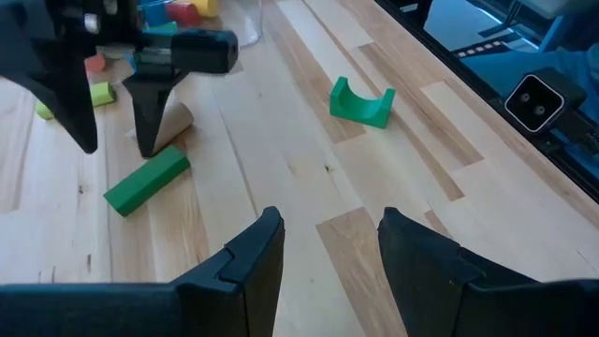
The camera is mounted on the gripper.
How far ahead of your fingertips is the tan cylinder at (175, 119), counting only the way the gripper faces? Around 0.202 metres.
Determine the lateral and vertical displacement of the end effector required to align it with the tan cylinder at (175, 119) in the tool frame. Left: 0.137 metres, then up: 0.002 metres.
